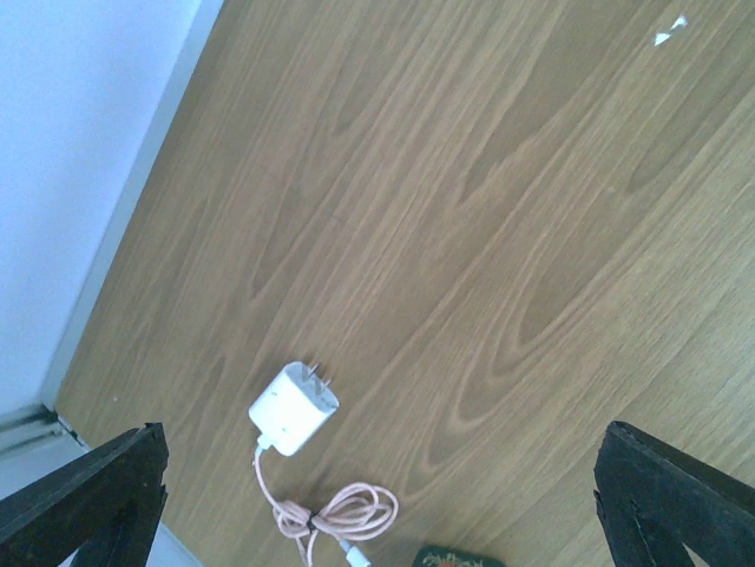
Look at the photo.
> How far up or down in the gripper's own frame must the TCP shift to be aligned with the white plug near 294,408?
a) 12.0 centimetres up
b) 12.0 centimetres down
b)
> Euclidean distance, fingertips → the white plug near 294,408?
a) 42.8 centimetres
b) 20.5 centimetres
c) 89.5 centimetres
b)
